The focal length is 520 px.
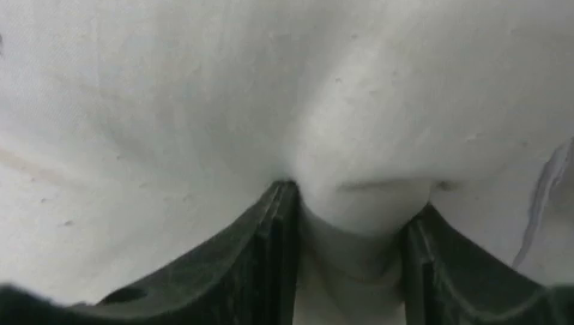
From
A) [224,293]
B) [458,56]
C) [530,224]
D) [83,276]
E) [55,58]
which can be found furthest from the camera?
[83,276]

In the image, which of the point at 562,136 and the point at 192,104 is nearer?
the point at 562,136

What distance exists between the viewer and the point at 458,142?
0.126 meters

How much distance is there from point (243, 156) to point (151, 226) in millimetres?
53

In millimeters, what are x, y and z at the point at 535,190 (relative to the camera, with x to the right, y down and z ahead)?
(71, 8, 142)

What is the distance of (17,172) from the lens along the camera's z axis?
212 millimetres

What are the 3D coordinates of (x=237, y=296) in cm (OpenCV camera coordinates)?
(-0.6, 1.8, 7.3)

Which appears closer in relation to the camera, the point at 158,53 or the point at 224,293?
the point at 224,293

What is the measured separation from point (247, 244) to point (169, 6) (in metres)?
0.091

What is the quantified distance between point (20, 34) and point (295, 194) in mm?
111

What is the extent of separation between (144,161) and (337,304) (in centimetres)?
8.3

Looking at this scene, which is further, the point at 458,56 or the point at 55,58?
the point at 55,58

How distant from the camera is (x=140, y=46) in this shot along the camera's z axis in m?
0.167

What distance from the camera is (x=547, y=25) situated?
0.117 meters

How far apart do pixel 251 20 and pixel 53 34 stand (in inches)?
2.73

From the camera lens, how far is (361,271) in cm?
13.3

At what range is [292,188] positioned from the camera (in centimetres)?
13.7

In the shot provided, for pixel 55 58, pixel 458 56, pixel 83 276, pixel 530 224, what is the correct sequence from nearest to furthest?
pixel 458 56 → pixel 530 224 → pixel 55 58 → pixel 83 276

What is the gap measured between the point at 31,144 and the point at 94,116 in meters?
0.036

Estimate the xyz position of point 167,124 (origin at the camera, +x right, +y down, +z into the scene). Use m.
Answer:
(-0.037, -0.012, 0.172)

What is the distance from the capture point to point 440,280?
80mm

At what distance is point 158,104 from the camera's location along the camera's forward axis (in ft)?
0.560

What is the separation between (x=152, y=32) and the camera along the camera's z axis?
164mm
